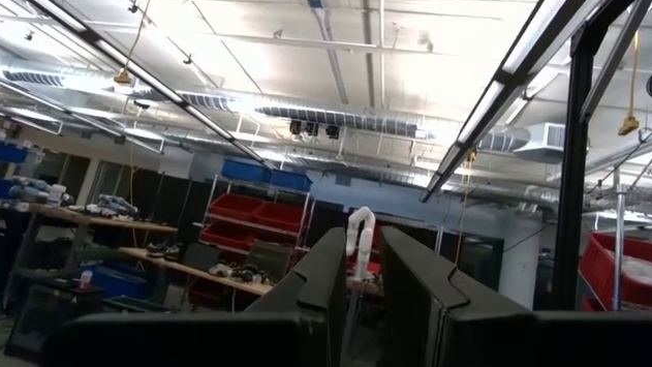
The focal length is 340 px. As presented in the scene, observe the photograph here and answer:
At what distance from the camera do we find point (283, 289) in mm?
66

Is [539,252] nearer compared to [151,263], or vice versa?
[151,263]

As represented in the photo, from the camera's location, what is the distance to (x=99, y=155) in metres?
5.168

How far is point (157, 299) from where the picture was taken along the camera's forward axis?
300.3 centimetres

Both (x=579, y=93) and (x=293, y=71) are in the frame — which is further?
(x=293, y=71)

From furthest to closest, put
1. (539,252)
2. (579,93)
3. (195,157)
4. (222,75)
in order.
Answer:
(195,157)
(539,252)
(222,75)
(579,93)

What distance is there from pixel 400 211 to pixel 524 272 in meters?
1.878

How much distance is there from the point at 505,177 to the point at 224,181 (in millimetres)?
3626

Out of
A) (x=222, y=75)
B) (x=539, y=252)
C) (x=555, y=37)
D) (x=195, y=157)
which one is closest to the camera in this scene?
(x=555, y=37)

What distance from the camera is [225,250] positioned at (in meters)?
3.446

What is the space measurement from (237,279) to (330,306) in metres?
2.860

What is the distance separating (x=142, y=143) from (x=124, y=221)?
2.586 m

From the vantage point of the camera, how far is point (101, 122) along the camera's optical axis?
17.350ft

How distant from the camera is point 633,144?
120.54 inches

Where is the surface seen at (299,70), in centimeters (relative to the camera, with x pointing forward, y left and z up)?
(367.1, 29.5, 123.4)

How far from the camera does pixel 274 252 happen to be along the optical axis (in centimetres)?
338.4

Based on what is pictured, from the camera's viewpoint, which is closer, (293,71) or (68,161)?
(293,71)

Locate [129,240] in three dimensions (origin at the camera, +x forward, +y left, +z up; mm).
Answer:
(3485, 2055, -595)

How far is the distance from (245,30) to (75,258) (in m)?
2.571

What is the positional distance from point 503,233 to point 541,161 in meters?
1.494

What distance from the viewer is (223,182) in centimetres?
376.9

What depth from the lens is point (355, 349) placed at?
3.219m

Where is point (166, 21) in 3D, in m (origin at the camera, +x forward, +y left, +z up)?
(3.313, 1.581, 1.611)
